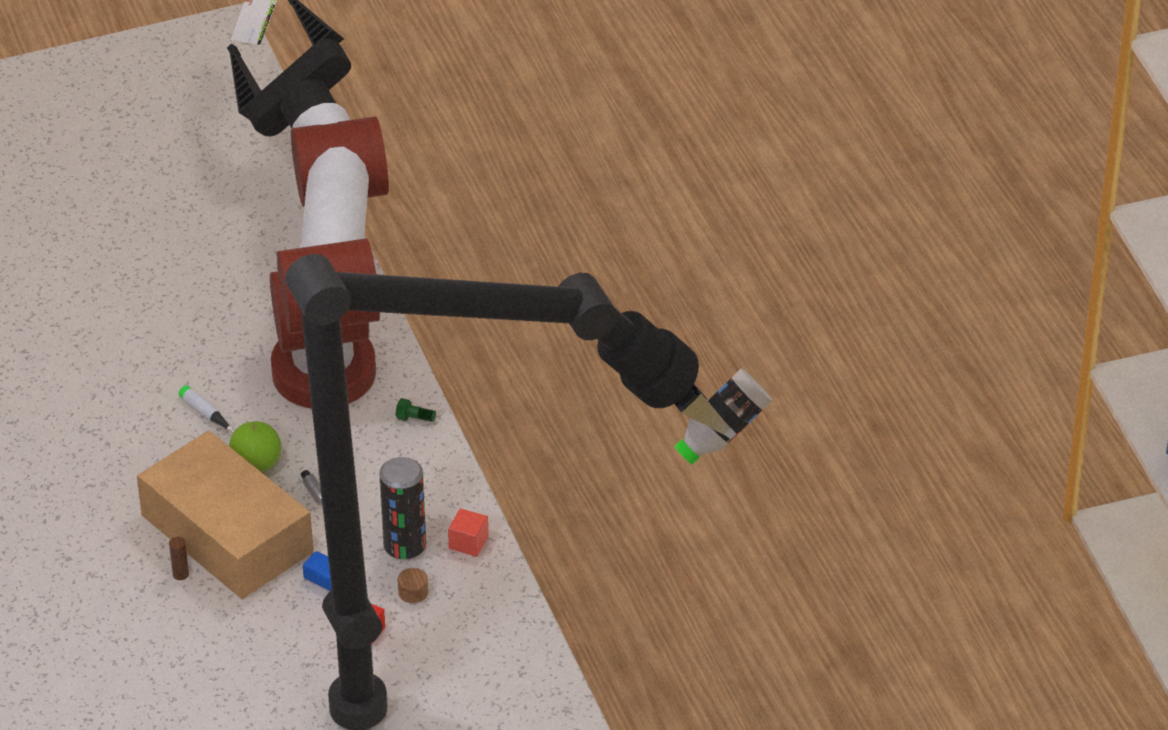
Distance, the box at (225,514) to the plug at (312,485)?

Approximately 0.15 m.

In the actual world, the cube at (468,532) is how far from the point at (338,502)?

Approximately 0.46 m.

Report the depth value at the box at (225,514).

Approximately 4.61 m.

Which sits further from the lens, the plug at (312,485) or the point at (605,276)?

The point at (605,276).

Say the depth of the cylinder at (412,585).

Approximately 4.59 m.

